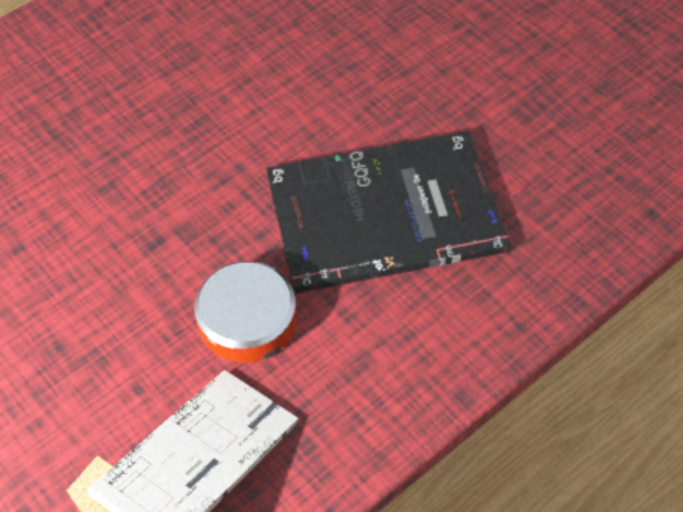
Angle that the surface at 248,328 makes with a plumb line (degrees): 90 degrees
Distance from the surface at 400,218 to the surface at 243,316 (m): 0.178 m
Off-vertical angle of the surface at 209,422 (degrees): 70 degrees
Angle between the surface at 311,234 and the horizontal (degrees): 0 degrees
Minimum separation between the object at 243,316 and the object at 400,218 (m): 0.006 m
